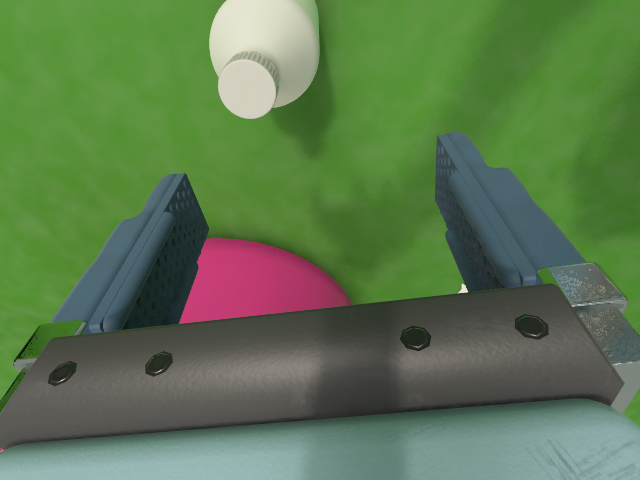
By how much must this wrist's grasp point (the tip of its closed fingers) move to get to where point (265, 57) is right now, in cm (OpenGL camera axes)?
(-3.2, 9.3, -8.8)

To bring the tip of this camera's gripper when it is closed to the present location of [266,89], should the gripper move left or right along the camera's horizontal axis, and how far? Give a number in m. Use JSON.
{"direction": "left", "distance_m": 0.030}

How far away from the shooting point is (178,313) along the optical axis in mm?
122

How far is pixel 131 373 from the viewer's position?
64mm

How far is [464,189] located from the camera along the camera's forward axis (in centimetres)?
11.0

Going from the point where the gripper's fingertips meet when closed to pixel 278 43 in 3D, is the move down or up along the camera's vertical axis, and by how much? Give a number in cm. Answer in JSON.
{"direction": "up", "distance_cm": 11.6}

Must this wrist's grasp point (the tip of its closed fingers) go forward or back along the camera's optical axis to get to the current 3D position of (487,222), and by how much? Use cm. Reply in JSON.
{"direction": "back", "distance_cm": 5.6}

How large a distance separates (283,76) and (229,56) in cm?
4.0

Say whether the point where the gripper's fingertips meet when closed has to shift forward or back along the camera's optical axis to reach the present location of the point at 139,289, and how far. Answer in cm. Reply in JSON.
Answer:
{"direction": "back", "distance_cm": 5.0}

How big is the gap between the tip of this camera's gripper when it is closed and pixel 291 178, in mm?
442

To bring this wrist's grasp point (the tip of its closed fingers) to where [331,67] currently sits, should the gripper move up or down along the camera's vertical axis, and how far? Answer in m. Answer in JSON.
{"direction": "up", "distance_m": 0.199}

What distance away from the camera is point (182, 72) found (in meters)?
0.490

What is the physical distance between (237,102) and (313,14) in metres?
0.160

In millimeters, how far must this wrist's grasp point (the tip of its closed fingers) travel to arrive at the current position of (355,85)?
397

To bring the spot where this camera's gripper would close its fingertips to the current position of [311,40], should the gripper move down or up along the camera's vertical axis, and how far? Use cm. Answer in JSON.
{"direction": "up", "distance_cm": 13.3}

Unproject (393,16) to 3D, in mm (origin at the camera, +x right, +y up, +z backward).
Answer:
(87, 265, -454)

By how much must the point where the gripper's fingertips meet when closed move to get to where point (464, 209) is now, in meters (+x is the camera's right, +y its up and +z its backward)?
(0.043, -0.013, 0.046)

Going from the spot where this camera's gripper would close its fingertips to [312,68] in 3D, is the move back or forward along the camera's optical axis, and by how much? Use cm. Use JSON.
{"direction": "forward", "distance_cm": 15.7}

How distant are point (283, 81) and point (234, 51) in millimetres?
39

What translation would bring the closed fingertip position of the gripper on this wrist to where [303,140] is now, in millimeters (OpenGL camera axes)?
(-21, 121, -396)
